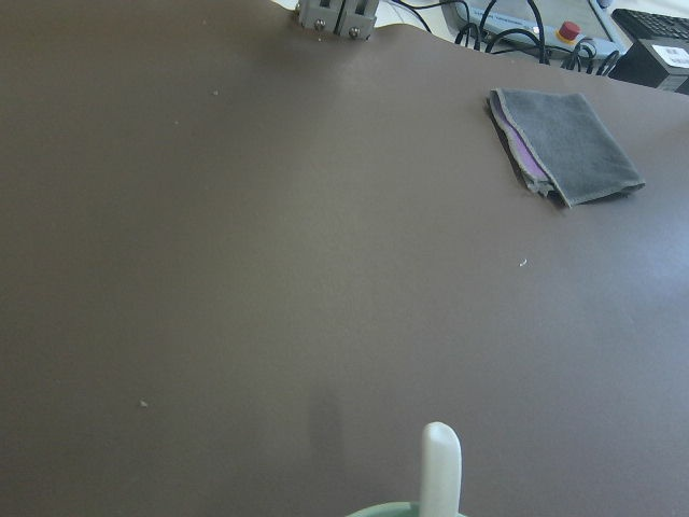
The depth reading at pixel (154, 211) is 31 centimeters.
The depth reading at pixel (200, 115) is 37 centimeters.
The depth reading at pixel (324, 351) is 30 centimeters.
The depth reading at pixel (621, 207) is 46 centimeters.
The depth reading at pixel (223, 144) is 36 centimeters.
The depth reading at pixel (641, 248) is 43 centimeters.
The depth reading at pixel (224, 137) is 36 centimeters.
